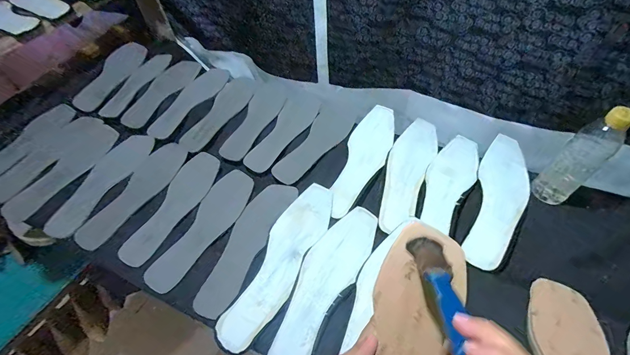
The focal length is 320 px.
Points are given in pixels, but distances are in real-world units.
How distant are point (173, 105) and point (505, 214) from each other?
2.440ft

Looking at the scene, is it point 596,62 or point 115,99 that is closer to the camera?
point 596,62

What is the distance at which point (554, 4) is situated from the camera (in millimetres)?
539

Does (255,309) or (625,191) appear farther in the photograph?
(625,191)

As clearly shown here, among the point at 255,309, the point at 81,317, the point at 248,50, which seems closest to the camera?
the point at 255,309

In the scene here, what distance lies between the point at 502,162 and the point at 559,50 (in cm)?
23.5

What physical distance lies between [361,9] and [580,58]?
42.7 cm

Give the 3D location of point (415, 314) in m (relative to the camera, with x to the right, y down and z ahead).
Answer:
(0.094, 0.128, 0.297)

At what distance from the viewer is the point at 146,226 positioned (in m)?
0.572

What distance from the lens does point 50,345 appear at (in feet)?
3.453

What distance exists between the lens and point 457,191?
1.855ft

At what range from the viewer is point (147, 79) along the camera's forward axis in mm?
822

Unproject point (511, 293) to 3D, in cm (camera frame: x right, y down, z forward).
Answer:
(29.4, 17.3, 47.2)

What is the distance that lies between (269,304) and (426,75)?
60.1cm

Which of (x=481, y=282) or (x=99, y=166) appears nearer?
(x=481, y=282)

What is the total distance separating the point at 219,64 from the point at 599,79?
95.6 centimetres

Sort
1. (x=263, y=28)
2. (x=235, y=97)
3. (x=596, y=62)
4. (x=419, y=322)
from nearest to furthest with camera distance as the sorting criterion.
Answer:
1. (x=419, y=322)
2. (x=596, y=62)
3. (x=235, y=97)
4. (x=263, y=28)

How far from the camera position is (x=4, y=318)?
806mm

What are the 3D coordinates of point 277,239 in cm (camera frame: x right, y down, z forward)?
(-6.0, 10.1, 52.0)

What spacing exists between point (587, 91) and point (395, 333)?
63.8 cm

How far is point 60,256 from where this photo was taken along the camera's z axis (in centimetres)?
85.3

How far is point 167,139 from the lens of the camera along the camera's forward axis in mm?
688

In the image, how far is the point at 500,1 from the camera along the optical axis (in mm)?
576
